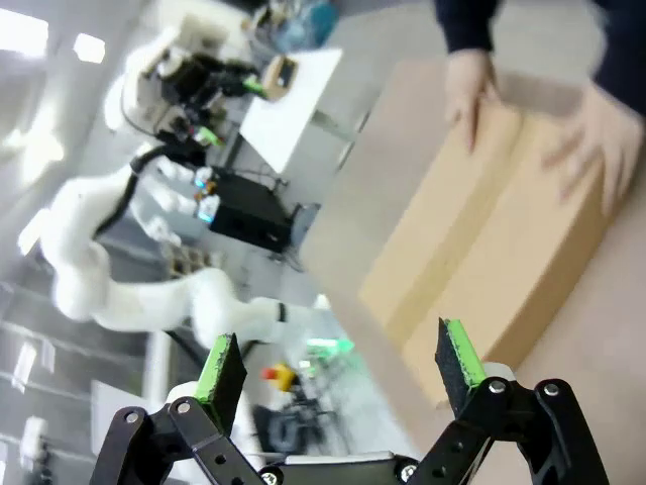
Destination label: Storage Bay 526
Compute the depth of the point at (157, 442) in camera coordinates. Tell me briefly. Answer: Roughly 105 mm from the viewpoint.
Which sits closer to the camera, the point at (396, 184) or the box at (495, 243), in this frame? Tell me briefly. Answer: Should be the box at (495, 243).
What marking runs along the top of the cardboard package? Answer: A strip of tape in a slightly darker brown runs lengthwise along its top.
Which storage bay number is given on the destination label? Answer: The destination label gives storage bay number 526.
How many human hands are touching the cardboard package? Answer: Two hands.
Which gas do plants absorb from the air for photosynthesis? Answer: Plants absorb carbon dioxide from the air for photosynthesis.
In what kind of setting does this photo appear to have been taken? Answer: It appears to have been taken in an indoor laboratory or workshop containing robotic equipment.
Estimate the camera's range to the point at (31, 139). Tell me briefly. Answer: 2580 mm from the camera.
